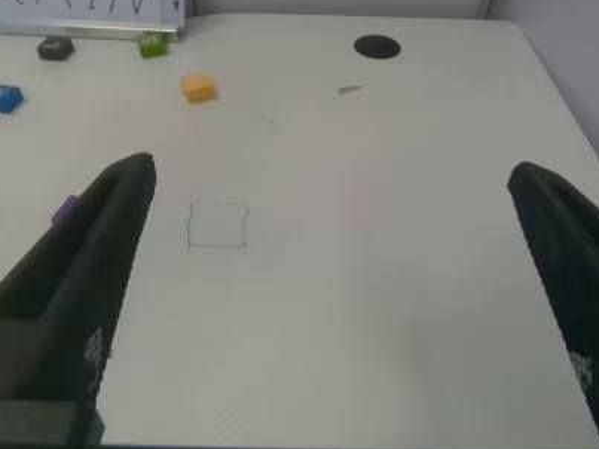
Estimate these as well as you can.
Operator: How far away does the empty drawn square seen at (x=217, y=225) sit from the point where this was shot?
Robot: 40.3 centimeters
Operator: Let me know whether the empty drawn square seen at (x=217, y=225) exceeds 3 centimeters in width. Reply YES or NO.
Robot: YES
